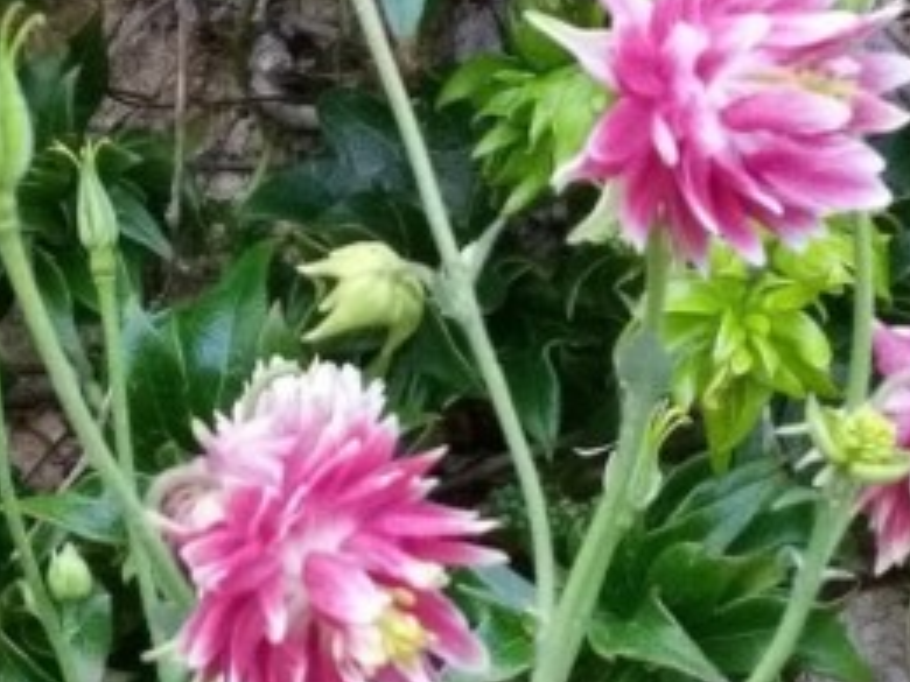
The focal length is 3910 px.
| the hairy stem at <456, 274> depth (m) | 0.49 |
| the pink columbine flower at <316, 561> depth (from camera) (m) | 0.46 |
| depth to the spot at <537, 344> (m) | 0.74 |
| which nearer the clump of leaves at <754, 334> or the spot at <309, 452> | spot at <309, 452> |
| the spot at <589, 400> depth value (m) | 0.74 |
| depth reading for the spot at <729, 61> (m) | 0.46 |
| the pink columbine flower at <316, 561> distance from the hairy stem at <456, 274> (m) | 0.05 |
